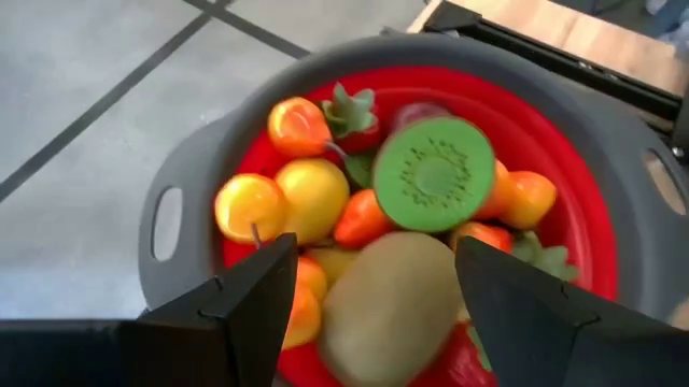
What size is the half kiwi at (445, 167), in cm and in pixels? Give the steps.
Actual span ~ 5.1 cm
Edge pixels: (378, 201), (490, 145)
Span in pixels = sqrt((490 - 378)**2 + (201 - 145)**2) = 125 px
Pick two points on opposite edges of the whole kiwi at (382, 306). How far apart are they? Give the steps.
Actual span ~ 4.6 cm
Edge pixels: (342, 275), (441, 351)
Span in pixels = sqrt((441 - 342)**2 + (351 - 275)**2) = 125 px
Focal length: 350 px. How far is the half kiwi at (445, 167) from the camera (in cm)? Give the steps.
Depth = focal length * actual span / span in pixels = 350 * 5.1 / 125 = 14.3 cm
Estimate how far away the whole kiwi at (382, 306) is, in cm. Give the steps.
Depth = focal length * actual span / span in pixels = 350 * 4.6 / 125 = 12.9 cm
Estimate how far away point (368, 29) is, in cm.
165.2
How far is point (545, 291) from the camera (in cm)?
7.0
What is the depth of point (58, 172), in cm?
135.8
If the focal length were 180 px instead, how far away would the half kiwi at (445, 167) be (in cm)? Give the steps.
Depth = focal length * actual span / span in pixels = 180 * 5.1 / 125 = 7.3 cm
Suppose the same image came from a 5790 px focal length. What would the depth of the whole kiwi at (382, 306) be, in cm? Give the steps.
Depth = focal length * actual span / span in pixels = 5790 * 4.6 / 125 = 213.1 cm
